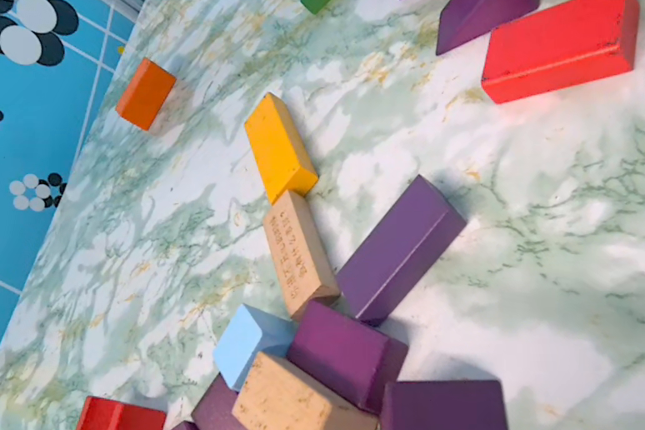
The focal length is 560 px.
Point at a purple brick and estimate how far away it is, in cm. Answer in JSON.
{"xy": [412, 234], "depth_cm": 23.6}
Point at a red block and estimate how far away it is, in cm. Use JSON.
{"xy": [573, 43], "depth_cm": 21.5}
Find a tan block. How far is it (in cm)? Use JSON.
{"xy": [290, 412], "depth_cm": 22.4}
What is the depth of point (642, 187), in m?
0.192
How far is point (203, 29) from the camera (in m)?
0.545
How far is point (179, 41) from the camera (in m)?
0.587
